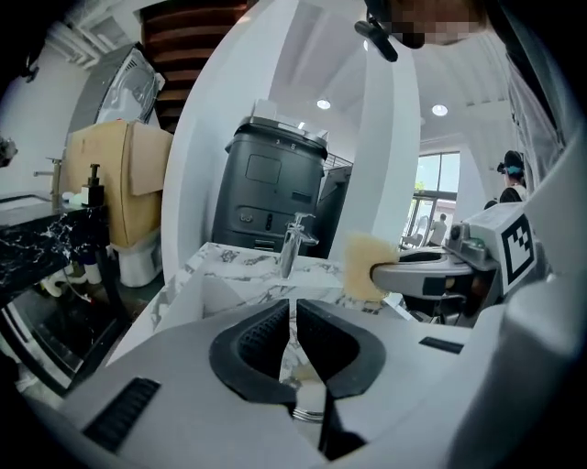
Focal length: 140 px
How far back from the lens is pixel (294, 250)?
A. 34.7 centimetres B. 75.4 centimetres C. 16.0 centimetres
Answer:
A
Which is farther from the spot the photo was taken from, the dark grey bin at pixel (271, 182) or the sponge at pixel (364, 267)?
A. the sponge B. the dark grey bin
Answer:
B
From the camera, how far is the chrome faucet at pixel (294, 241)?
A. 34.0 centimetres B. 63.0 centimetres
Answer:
A
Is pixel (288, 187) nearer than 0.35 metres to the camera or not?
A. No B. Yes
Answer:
A
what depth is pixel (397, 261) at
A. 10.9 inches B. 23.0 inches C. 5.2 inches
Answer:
C
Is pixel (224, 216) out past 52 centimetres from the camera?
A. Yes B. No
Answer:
A
